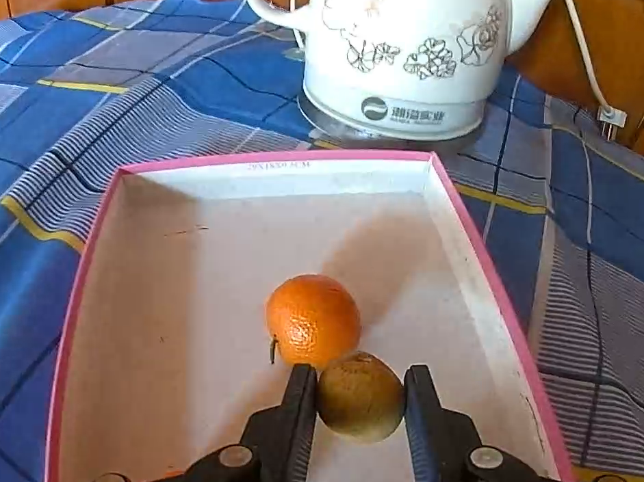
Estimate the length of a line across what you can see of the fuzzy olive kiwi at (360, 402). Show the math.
Real size ≈ 2.7 cm
Opposite edges: (360, 351), (360, 442)
Size in pixels = 442 − 351 = 91 px
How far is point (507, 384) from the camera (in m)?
0.169
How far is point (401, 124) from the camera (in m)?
0.273
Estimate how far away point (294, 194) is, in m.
0.242
